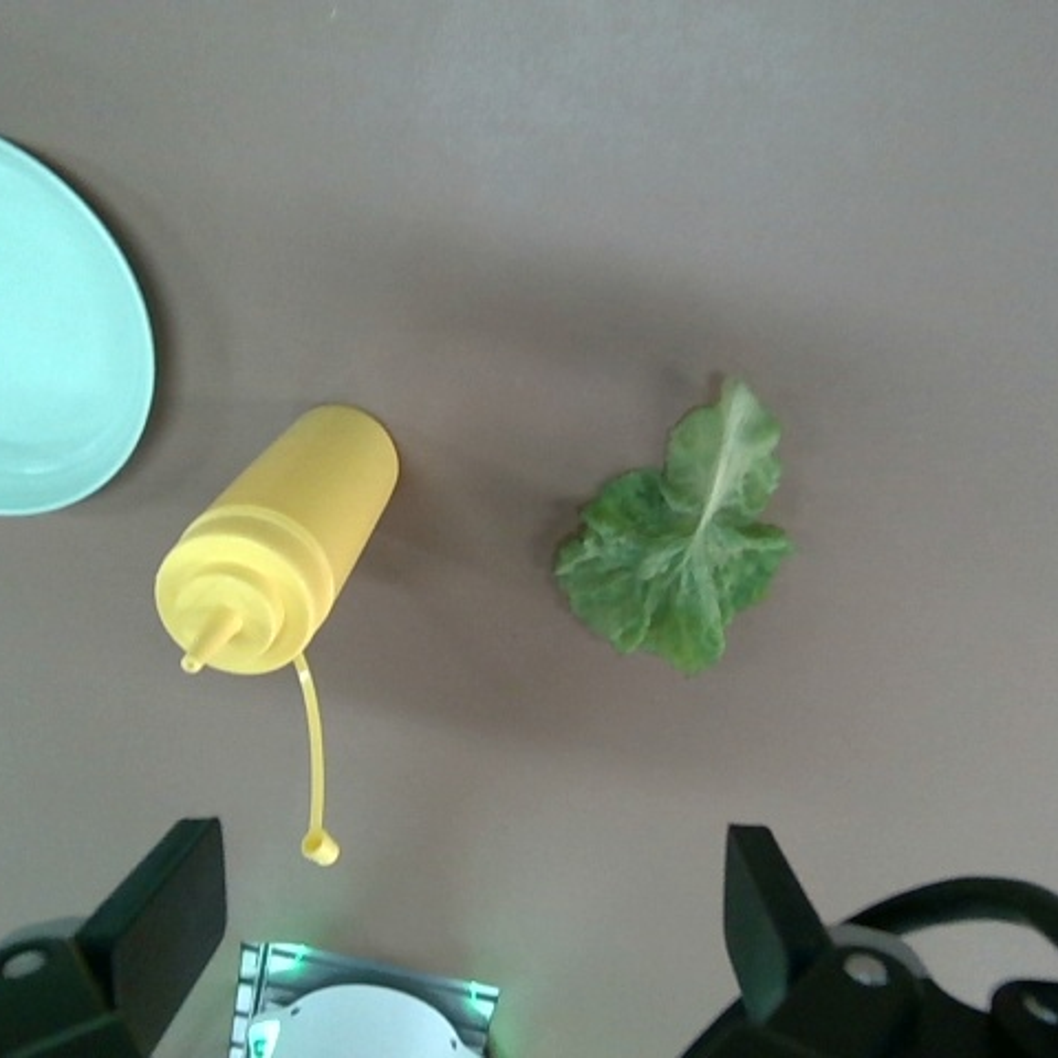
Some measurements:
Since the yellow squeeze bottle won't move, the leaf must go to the left in the image to meet it.
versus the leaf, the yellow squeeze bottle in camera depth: closer
